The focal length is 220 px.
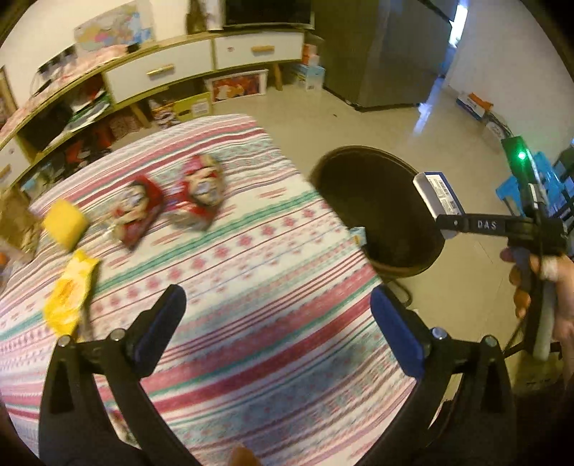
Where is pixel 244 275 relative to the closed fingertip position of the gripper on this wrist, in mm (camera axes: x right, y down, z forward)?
(-33, 16, 84)

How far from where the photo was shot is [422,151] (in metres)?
0.908

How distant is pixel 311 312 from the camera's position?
0.199m

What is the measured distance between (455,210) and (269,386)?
0.294 m

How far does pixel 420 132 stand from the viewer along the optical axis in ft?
3.345

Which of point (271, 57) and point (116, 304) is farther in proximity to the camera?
point (271, 57)

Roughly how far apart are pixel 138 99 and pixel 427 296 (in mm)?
1306

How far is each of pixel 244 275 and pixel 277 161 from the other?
0.178m

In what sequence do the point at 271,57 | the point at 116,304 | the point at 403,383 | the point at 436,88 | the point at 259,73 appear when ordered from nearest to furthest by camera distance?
the point at 403,383 < the point at 116,304 < the point at 271,57 < the point at 259,73 < the point at 436,88

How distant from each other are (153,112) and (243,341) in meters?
0.968

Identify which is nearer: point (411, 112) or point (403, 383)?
point (403, 383)

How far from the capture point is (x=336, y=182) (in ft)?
1.396

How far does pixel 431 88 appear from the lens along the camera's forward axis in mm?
1109

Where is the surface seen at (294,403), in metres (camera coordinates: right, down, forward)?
(0.015, 0.159, 0.149)

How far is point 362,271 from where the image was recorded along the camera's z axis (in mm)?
228

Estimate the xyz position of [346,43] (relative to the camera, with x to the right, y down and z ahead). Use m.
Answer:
(0.357, -0.936, 0.808)

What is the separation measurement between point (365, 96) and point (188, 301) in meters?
1.216

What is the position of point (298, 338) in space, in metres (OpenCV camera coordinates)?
(0.020, 0.105, 0.185)

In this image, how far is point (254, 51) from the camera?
79.9 cm

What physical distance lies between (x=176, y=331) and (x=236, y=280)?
8.1 centimetres

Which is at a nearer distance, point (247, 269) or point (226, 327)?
point (226, 327)

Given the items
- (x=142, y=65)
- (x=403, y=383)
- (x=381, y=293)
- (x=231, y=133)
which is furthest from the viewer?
(x=142, y=65)

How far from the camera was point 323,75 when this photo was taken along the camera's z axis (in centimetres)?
106.7

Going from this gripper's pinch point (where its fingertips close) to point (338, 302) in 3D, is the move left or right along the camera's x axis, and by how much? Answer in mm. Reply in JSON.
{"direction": "right", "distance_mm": 62}

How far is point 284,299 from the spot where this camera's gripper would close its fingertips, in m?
0.083

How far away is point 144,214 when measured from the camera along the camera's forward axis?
0.213 meters

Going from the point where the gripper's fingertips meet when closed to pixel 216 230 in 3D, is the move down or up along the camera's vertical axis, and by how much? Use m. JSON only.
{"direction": "up", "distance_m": 0.029}
